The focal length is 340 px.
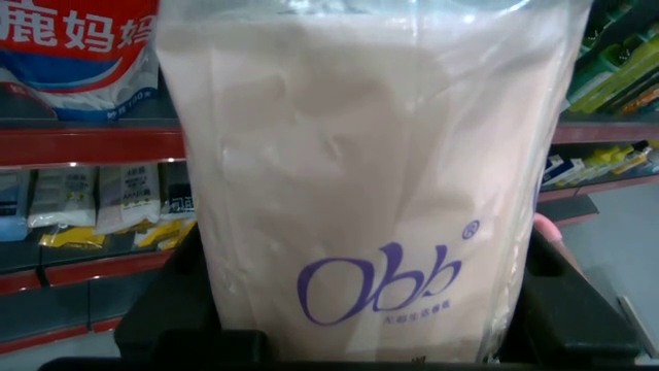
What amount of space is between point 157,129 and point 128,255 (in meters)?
0.427

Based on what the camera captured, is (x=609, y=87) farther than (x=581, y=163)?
No

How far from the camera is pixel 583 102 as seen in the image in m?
0.696

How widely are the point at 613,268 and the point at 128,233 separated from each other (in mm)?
2306

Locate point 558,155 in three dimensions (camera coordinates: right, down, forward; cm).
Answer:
(76.5, -10.3, 110.4)

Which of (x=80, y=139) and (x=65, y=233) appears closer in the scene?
(x=80, y=139)

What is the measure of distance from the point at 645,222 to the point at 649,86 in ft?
6.620

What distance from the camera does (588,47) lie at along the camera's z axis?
1.925 ft

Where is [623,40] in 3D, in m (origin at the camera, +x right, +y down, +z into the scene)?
(0.523, -0.255, 0.590)

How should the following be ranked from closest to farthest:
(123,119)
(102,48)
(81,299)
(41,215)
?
1. (102,48)
2. (123,119)
3. (41,215)
4. (81,299)

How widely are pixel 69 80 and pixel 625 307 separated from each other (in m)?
2.370

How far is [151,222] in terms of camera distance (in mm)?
640

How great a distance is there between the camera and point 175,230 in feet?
2.165

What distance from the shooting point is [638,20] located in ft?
1.834

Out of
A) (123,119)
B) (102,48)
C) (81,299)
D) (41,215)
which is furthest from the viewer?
(81,299)

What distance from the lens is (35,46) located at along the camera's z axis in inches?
10.13

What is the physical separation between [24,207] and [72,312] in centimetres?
44.1

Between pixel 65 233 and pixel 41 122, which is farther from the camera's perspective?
pixel 65 233

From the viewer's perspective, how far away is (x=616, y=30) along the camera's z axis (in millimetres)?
568

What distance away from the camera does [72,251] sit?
631 millimetres

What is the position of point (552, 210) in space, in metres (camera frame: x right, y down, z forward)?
(1.105, 0.118, 1.639)

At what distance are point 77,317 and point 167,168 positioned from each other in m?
0.551

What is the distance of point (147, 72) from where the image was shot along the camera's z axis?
0.326 metres
